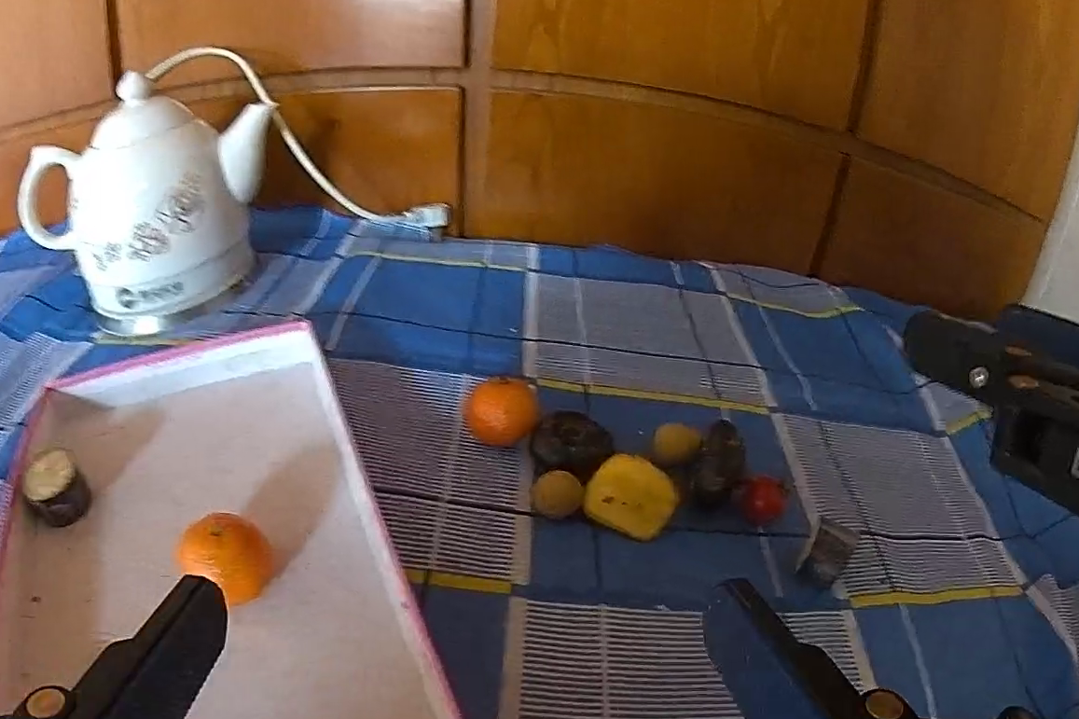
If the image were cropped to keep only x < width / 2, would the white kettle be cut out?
no
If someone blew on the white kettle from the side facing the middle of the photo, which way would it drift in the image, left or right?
left
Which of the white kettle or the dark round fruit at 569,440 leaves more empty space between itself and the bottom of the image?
the white kettle
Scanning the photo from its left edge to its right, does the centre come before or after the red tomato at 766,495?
before
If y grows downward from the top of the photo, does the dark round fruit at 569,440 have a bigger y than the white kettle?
yes
